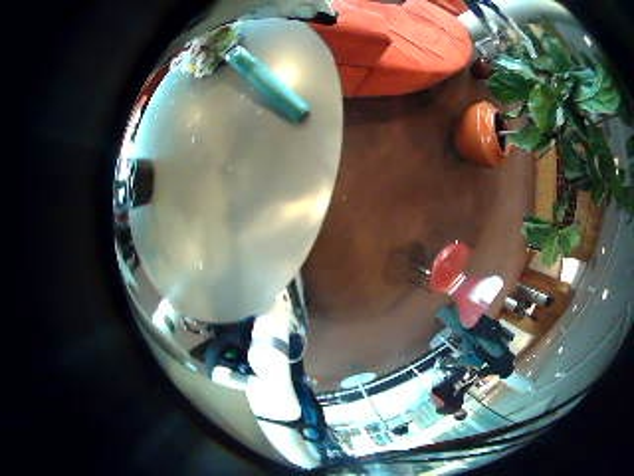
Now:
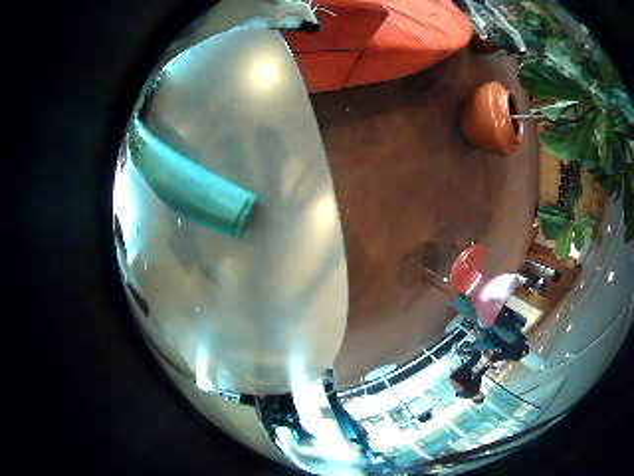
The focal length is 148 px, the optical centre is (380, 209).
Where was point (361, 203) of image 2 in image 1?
[357, 193]
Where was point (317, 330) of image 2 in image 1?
[309, 201]
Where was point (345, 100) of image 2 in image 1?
[355, 107]
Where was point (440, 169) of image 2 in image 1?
[431, 176]
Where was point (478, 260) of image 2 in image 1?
[462, 259]
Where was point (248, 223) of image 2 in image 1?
[302, 119]
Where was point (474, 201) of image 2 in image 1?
[463, 211]
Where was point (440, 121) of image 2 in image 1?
[435, 135]
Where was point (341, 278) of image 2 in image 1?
[335, 163]
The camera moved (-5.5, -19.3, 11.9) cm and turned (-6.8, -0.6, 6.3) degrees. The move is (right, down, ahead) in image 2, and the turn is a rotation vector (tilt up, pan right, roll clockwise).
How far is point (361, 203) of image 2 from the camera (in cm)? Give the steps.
Same point in image 1: (357, 193)
Lens distortion: small
Without the rotation = (357, 193) rotated by (6.8, 0.6, -6.3) degrees = (356, 178)
Disparity in y = 178 - 203 = -25 px
Pixels from centre = 178 - 209 = -31 px
Depth = (focal length * move down - pixels from centre * move ahead) / disparity = (148 * (-19.3) - (-31) * 11.9) / (-25) = (-2856.4 - (-368.9)) / (-25) = -2487.5 / (-25) = 99.5 cm
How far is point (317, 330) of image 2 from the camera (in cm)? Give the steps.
Same point in image 1: (309, 201)
Lens distortion: too large to triangulate
Depth: about 15.3 cm
